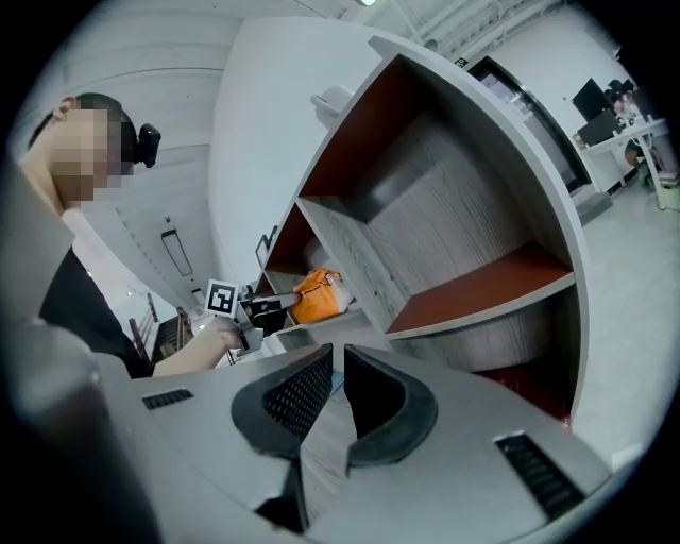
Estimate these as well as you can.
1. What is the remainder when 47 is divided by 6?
The remainder is 5.
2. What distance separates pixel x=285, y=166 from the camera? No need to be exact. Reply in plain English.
45 cm, roughly.
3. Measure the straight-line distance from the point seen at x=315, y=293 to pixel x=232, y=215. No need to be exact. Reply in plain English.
Just about 109 cm.
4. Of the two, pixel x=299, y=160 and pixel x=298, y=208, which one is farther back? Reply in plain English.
It's pixel x=299, y=160.
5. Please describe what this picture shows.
A fisheye view from a gripper shows its two dark jaws in front of a wood-grain shelving unit with reddish-brown surfaces, with a person at the left and a desk in the background at the right.
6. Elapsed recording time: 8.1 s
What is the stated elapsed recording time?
The stated elapsed recording time is 8.1 seconds.
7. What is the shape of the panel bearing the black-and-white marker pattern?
The panel is square.
